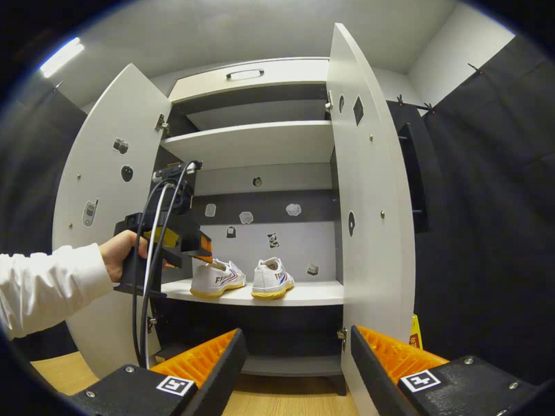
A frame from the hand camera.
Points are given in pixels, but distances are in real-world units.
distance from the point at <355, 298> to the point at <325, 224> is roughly 17 inches
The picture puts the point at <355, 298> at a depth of 12 inches.
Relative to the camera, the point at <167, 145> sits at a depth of 23 inches.
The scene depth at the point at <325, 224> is 29 inches.
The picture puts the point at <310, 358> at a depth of 17 inches.
